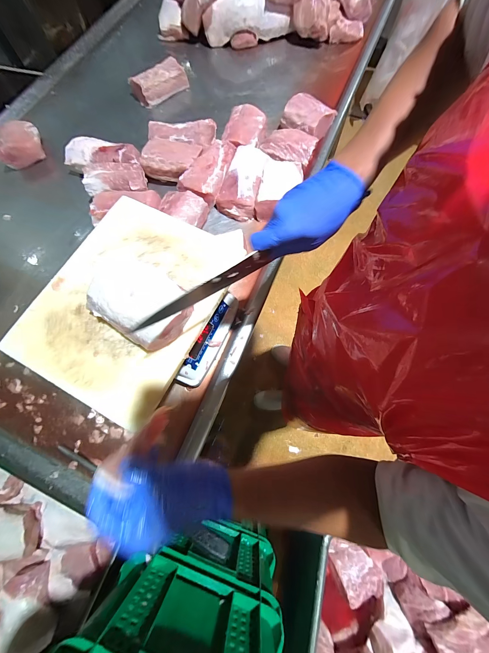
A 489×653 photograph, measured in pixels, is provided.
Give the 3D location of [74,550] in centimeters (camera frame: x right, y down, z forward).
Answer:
(-40.6, 53.4, 58.1)

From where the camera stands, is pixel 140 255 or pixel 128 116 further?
pixel 128 116

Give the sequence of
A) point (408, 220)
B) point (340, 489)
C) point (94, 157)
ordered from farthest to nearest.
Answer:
point (94, 157) > point (340, 489) > point (408, 220)

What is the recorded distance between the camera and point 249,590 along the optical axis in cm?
53.2

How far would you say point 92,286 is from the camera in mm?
405

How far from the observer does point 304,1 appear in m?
0.905

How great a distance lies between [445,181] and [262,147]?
74.4cm

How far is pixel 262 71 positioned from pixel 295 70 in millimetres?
162

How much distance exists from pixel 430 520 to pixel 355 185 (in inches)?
13.14

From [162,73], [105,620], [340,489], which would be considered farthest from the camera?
[162,73]

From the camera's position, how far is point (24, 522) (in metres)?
0.575

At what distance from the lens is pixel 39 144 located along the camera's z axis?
82.2cm

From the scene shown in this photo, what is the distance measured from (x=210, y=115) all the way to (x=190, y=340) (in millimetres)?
930

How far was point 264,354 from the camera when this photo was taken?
57.16 inches

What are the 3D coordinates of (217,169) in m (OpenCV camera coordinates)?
(-0.079, -0.455, 0.703)

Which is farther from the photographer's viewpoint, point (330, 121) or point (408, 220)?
point (330, 121)

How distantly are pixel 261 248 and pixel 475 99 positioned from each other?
205 millimetres

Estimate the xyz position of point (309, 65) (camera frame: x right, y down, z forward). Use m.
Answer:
(0.278, -1.110, 1.024)

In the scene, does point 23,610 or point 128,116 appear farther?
point 128,116

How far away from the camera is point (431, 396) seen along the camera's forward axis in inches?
5.41

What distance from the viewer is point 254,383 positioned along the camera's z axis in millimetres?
1403

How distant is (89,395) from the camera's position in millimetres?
406

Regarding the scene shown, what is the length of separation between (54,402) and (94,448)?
0.503 ft
